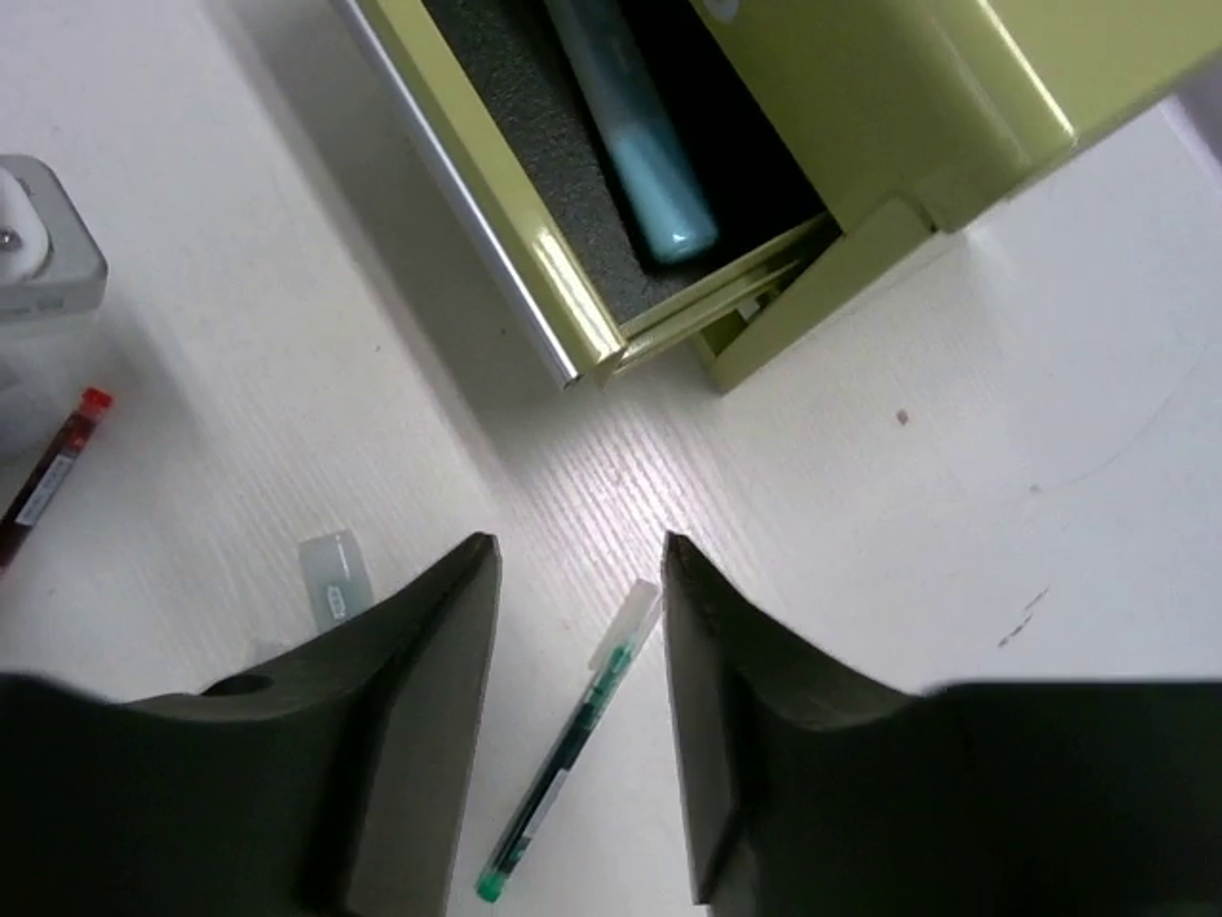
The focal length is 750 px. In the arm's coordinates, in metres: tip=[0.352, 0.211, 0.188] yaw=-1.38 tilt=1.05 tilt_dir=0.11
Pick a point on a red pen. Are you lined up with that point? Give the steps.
Red pen: pixel (79, 428)
Spot straight below the gripper: (538, 571)
Offset right in the image ≈ -0.185 m
Offset up in the image ≈ 0.053 m
Image right, in the arm's axes = (cos(yaw), sin(yaw)) = (cos(-1.38), sin(-1.38)) = (0.190, -0.982)
Image up, in the arm's axes = (-sin(yaw), cos(yaw)) = (0.982, 0.190)
Move = offset right × image right + offset up × image up = -0.185 × (0.190, -0.982) + 0.053 × (0.982, 0.190) = (0.017, 0.192) m
Goal = tip + move = (0.352, 0.211) + (0.017, 0.192) = (0.369, 0.403) m
Length of the move = √(0.017² + 0.192²) = 0.193 m
Lined up (within 0.02 m)? 0.193 ≥ 0.02, so no
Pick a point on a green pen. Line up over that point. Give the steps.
Green pen: pixel (634, 621)
Spot straight below the gripper: (538, 571)
Offset right in the image ≈ 0.042 m
Offset up in the image ≈ -0.020 m
Image right, in the arm's axes = (cos(yaw), sin(yaw)) = (cos(-1.38), sin(-1.38)) = (0.190, -0.982)
Image up, in the arm's axes = (-sin(yaw), cos(yaw)) = (0.982, 0.190)
Move = offset right × image right + offset up × image up = 0.042 × (0.190, -0.982) + (-0.020) × (0.982, 0.190) = (-0.012, -0.045) m
Goal = tip + move = (0.352, 0.211) + (-0.012, -0.045) = (0.340, 0.166) m
Length of the move = √((-0.012)² + (-0.045)²) = 0.047 m
Lined up before the move (within 0.02 m)? 0.047 ≥ 0.02, so no
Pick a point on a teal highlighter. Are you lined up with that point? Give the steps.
Teal highlighter: pixel (638, 134)
Spot straight below the gripper: (538, 571)
Offset right in the image ≈ 0.023 m
Offset up in the image ≈ 0.135 m
Image right, in the arm's axes = (cos(yaw), sin(yaw)) = (cos(-1.38), sin(-1.38)) = (0.190, -0.982)
Image up, in the arm's axes = (-sin(yaw), cos(yaw)) = (0.982, 0.190)
Move = offset right × image right + offset up × image up = 0.023 × (0.190, -0.982) + 0.135 × (0.982, 0.190) = (0.137, 0.003) m
Goal = tip + move = (0.352, 0.211) + (0.137, 0.003) = (0.489, 0.214) m
Length of the move = √(0.137² + 0.003²) = 0.137 m
Lined up (within 0.02 m)? 0.137 ≥ 0.02, so no
